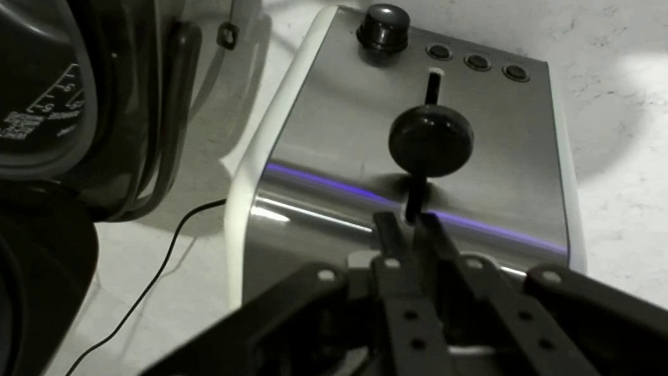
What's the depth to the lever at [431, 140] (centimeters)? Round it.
18
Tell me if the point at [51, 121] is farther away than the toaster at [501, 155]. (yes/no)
Yes.
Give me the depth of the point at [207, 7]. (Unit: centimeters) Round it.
24
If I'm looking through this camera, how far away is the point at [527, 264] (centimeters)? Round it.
19
